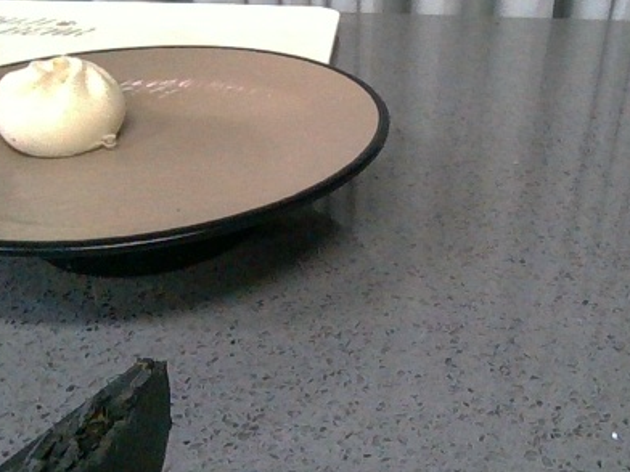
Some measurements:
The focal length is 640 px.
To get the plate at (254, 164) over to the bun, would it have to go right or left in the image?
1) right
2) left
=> 2) left
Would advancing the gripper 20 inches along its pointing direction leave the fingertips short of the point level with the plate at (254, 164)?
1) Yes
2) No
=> 2) No
